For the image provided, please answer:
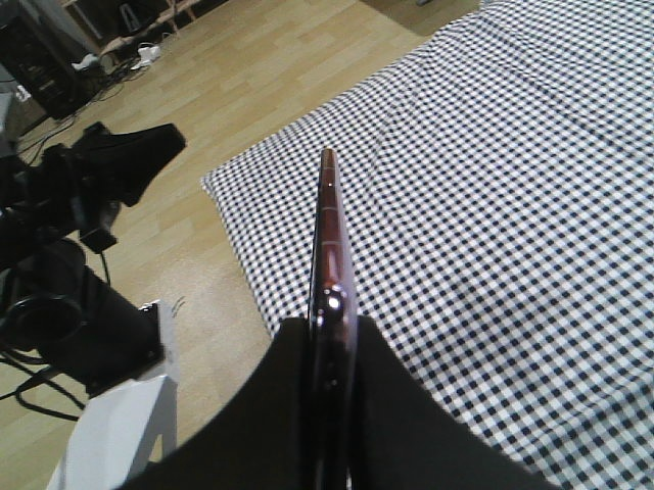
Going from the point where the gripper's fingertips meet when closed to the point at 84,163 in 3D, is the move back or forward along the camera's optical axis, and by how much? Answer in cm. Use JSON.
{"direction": "forward", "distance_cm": 28.8}

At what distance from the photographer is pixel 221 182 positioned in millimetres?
1232

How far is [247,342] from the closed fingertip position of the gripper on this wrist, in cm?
143.7

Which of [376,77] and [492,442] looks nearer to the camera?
[492,442]

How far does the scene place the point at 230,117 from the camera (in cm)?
240.6

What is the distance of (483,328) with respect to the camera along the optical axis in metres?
0.739

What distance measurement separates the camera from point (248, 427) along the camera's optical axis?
0.072 metres

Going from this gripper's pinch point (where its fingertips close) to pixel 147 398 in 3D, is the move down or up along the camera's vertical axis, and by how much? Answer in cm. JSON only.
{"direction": "down", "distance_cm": 14.8}

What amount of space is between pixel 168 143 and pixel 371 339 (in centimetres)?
36.6

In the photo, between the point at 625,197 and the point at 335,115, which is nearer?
the point at 625,197

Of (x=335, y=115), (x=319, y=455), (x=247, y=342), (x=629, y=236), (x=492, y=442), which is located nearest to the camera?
(x=319, y=455)

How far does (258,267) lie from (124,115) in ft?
7.369

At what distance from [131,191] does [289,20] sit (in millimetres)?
2697

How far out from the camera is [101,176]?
16.27 inches

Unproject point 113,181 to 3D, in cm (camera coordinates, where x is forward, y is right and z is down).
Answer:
(42.0, -17.9, -4.1)

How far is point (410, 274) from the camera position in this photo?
33.22 inches

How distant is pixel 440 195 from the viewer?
92.8 cm

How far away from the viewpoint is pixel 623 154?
84.0 centimetres

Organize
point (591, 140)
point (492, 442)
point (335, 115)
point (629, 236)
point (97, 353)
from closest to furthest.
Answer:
point (97, 353)
point (492, 442)
point (629, 236)
point (591, 140)
point (335, 115)

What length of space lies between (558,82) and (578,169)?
0.798 ft

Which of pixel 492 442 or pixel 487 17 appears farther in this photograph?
pixel 487 17

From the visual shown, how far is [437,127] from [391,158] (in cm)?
11.6

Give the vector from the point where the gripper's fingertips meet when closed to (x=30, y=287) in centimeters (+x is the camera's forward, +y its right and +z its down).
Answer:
(29.8, -24.7, 1.6)

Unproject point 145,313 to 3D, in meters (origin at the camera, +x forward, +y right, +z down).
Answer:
(0.587, -0.213, 0.096)

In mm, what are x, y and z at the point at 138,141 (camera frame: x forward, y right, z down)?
(419, -158, -74)

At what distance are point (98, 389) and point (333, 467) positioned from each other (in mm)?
531

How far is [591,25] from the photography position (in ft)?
3.540
